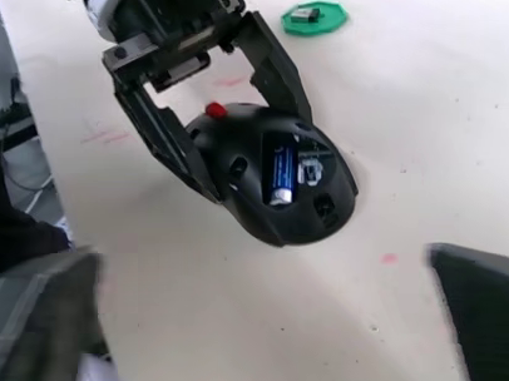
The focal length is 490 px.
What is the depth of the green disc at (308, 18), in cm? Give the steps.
Actual size ≈ 4.9 cm
Edges: (282, 18), (347, 18)
Size in pixels = 347 − 282 = 65 px
Depth = focal length × actual size / size in pixels = 490 × 4.9 / 65 = 36.9 cm
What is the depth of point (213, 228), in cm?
24.2
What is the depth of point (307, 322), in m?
0.196
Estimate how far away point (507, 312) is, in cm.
7.5
